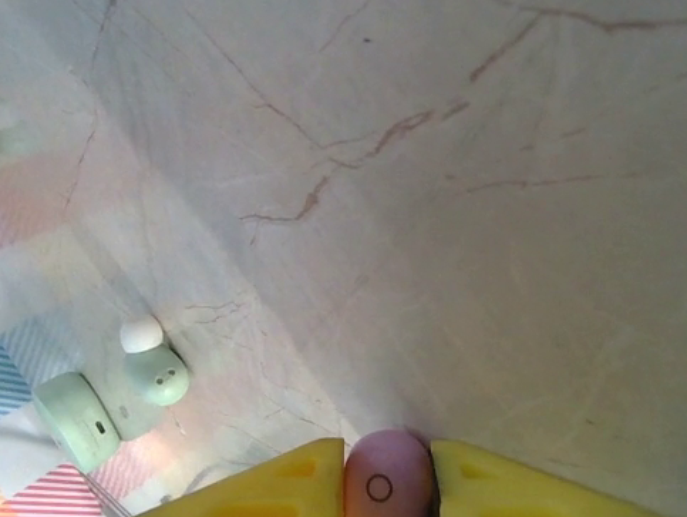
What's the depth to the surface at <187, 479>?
25.4 cm.
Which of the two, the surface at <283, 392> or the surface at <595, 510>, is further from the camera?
The surface at <283, 392>.
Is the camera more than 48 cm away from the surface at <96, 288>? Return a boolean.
False
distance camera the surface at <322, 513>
6.8 cm.
